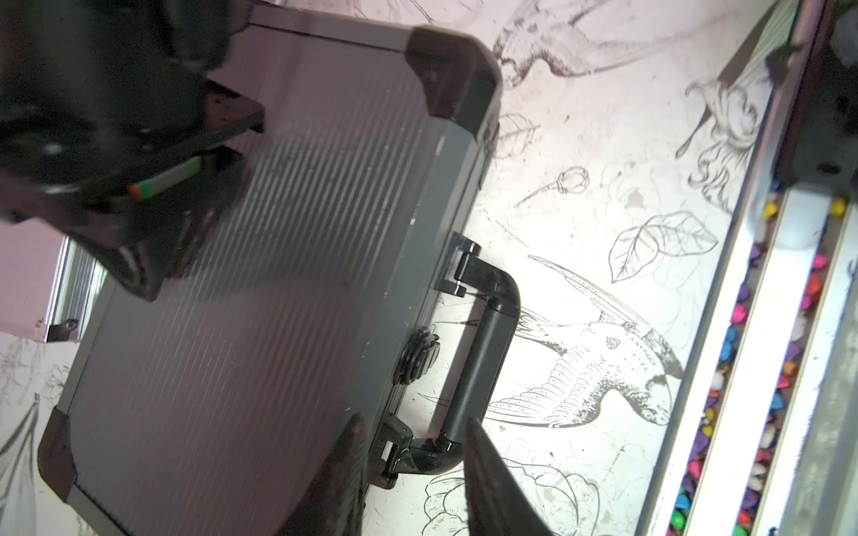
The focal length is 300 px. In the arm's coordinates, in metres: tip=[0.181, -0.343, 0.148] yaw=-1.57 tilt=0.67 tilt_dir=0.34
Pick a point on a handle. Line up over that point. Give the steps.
Handle: pixel (483, 353)
Going straight down, the gripper lands at: (462, 362)
Gap right in the picture ≈ 0.016 m
Gap up in the picture ≈ 0.010 m
Picture right, in the arm's axes = (cos(yaw), sin(yaw)) = (cos(-1.57), sin(-1.57)) = (0.001, -1.000)
Picture up, in the arm's axes = (-sin(yaw), cos(yaw)) = (1.000, 0.001)
Move = gap right · picture right + gap up · picture up = 0.016 · (0.001, -1.000) + 0.010 · (1.000, 0.001) = (0.010, -0.016) m
Target = tip + move = (0.181, -0.343) + (0.010, -0.016) = (0.191, -0.359) m
Distance to move = √(0.010² + (-0.016)²) = 0.019 m
Lined up before moving (within 0.02 m)? 0.019 < 0.02, so yes
